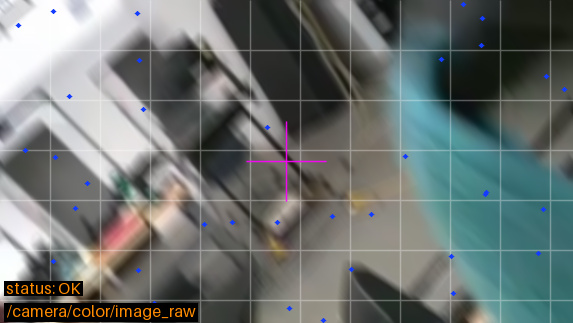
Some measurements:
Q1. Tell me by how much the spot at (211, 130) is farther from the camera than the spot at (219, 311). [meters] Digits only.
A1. 3.30

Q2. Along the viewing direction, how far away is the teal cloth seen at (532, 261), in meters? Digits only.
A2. 0.11

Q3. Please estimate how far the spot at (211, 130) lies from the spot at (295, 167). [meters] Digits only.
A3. 0.74

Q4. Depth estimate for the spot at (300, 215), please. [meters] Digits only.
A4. 3.52

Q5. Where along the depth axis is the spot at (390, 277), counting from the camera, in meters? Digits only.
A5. 2.30

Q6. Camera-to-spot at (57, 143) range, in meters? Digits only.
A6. 3.63

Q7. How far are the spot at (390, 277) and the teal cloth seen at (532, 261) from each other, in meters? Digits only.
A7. 2.30

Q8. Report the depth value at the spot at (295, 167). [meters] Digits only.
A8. 3.76

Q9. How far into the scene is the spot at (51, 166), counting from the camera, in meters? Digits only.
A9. 3.62

